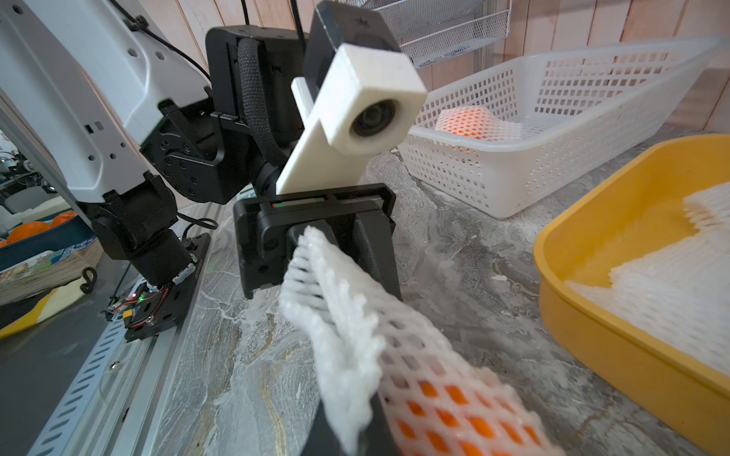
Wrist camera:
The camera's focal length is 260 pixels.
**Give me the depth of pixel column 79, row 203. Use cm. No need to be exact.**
28

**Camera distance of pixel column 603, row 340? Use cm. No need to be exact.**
14

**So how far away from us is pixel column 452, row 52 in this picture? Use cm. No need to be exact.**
56

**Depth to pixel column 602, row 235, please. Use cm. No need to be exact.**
22

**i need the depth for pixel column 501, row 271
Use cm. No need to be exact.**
25

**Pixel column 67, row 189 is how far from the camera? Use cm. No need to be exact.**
30

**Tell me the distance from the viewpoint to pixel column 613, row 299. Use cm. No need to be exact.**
16

